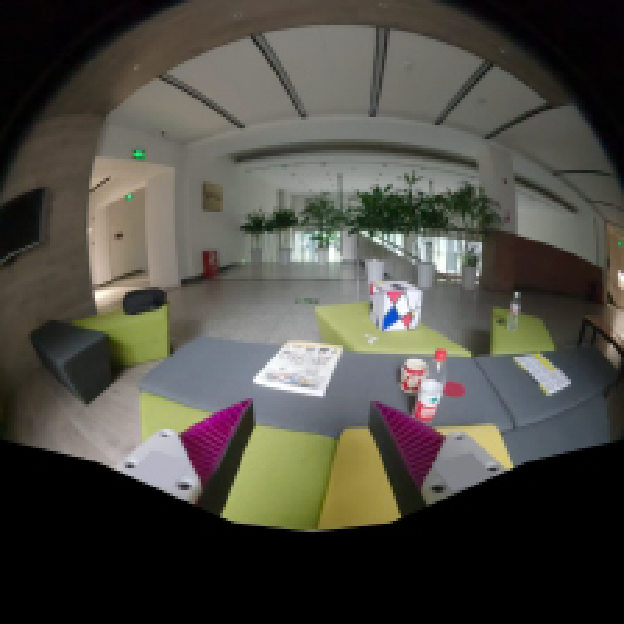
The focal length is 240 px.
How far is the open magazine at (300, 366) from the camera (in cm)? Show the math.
Actual span ≈ 24.7 cm
Edges: (268, 361), (332, 372)
Apparent span = √((332 - 268)² + (372 - 361)²) = 65 px
Distance = focal length · actual span / apparent span = 240 · 24.7 / 65 = 91.2 cm
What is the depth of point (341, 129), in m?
3.691
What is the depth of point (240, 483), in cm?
42.3
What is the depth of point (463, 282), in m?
3.804
